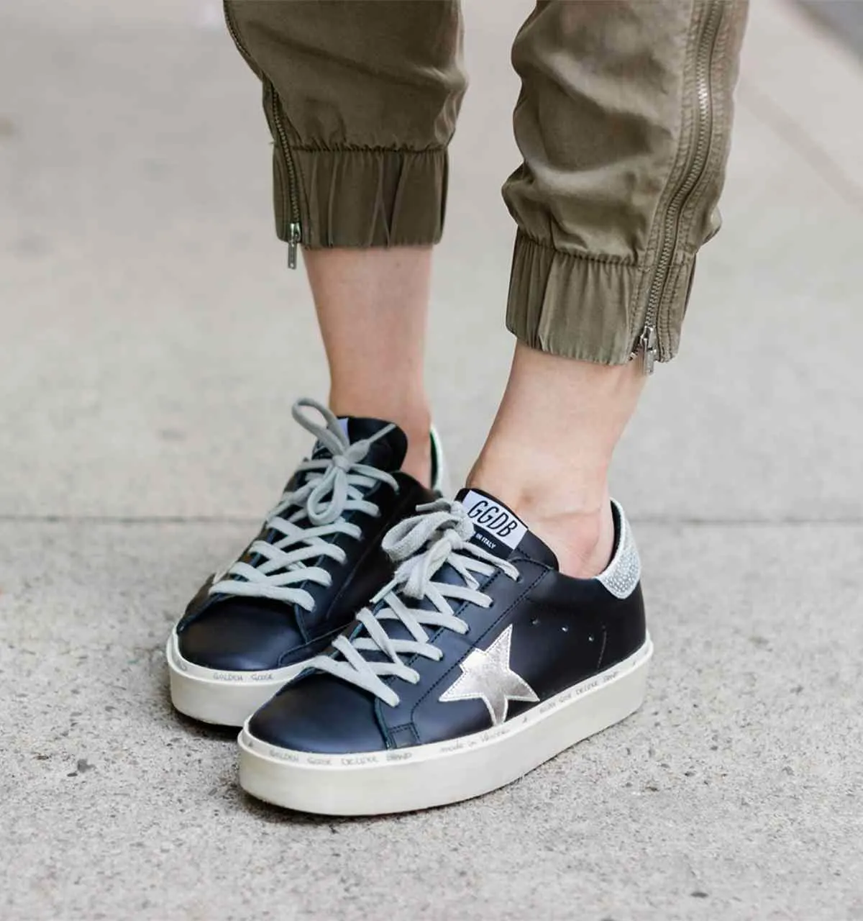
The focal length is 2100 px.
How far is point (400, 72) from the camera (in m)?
1.297
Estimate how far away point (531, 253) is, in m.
1.185
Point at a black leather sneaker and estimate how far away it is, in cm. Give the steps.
Location: (454, 670)
Edge pixels: (244, 788), (639, 565)
Size in pixels = √((639 − 244)² + (788 − 565)²) = 454 px
Physical size ≈ 25.5 cm
Depth = focal length × physical size / size in pixels = 2100 × 25.5 / 454 = 118.0 cm
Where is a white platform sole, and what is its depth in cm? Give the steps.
Location: (444, 758)
Edge pixels: (252, 795), (642, 699)
Size in pixels = √((642 − 252)² + (795 − 699)²) = 402 px
Physical size ≈ 22.1 cm
Depth = focal length × physical size / size in pixels = 2100 × 22.1 / 402 = 115.4 cm
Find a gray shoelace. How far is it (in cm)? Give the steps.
Location: (309, 516)
Edge pixels: (259, 596), (386, 427)
Size in pixels = √((386 − 259)² + (596 − 427)²) = 211 px
Physical size ≈ 12.8 cm
Depth = focal length × physical size / size in pixels = 2100 × 12.8 / 211 = 127.4 cm
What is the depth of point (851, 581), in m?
1.484
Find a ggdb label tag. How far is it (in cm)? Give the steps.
Location: (494, 519)
Edge pixels: (464, 496), (521, 539)
Size in pixels = √((521 − 464)² + (539 − 496)²) = 71 px
Physical size ≈ 4.1 cm
Depth = focal length × physical size / size in pixels = 2100 × 4.1 / 71 = 121.3 cm
